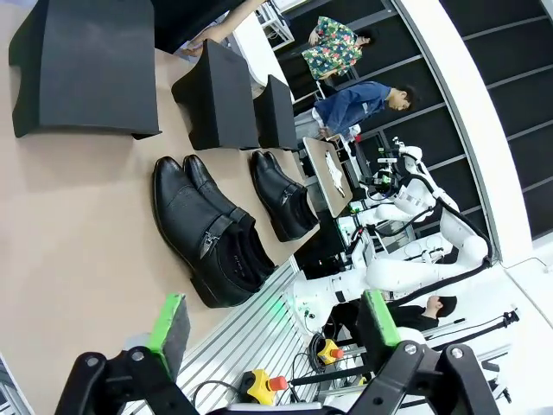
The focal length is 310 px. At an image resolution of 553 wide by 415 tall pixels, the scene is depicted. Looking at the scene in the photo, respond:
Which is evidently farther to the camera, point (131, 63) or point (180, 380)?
point (180, 380)

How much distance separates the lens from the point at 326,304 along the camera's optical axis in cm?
109.2

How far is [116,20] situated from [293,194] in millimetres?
633

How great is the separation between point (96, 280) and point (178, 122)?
1.283 ft

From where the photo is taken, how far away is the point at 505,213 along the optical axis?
3.89 metres

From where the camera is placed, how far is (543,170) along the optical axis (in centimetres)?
353.6

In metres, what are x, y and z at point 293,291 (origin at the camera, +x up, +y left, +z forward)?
(-0.290, -0.063, 1.122)

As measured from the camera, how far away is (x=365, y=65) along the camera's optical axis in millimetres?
4411

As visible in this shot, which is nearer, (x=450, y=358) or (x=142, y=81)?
(x=450, y=358)

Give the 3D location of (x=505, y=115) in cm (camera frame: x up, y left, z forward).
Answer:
(143.4, -338.6, 360.5)

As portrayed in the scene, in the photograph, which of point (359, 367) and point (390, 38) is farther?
point (390, 38)

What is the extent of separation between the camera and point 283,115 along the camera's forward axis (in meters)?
1.05

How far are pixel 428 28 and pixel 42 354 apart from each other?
5144mm

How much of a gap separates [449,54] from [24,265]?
5037mm

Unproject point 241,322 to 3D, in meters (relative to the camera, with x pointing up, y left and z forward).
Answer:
(-0.300, 0.094, 0.815)

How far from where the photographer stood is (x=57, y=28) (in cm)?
26.3

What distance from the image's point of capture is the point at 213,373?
644 mm

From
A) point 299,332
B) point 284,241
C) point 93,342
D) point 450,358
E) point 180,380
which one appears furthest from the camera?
point 299,332

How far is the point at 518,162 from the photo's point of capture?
3.68 m

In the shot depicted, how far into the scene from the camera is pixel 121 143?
450 mm

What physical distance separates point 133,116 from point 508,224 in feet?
16.90

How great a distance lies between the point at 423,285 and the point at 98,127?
101.6cm

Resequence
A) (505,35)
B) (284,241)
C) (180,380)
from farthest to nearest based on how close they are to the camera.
(505,35) → (284,241) → (180,380)
